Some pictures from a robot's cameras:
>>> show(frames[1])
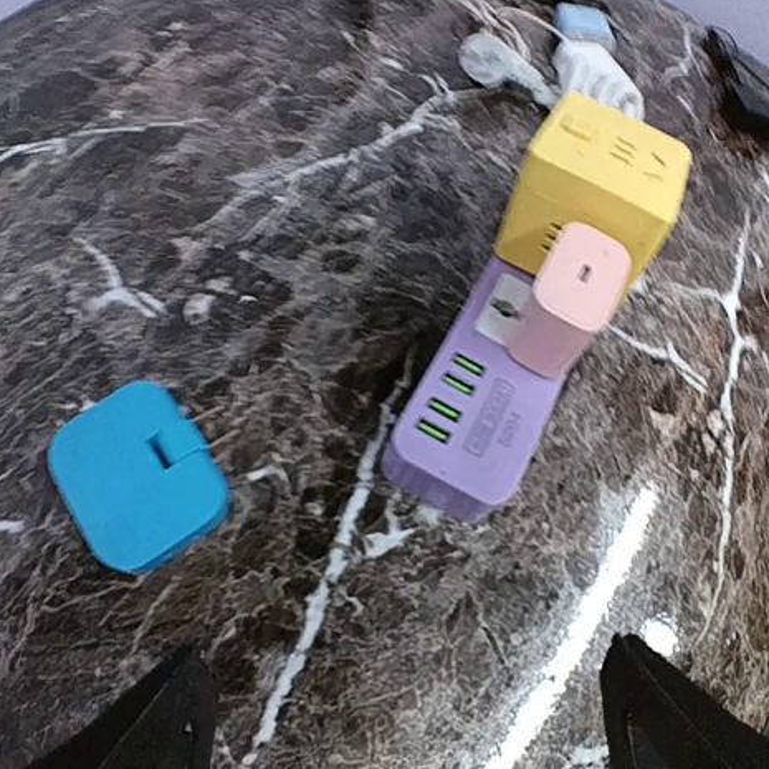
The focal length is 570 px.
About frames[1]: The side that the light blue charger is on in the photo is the left.
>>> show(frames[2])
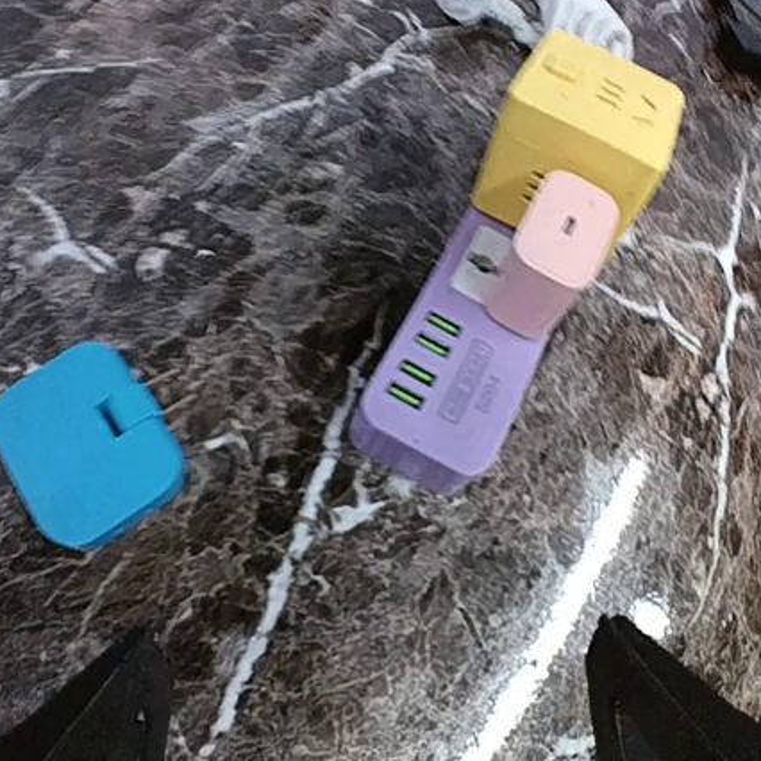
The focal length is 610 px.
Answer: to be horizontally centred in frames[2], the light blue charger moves right.
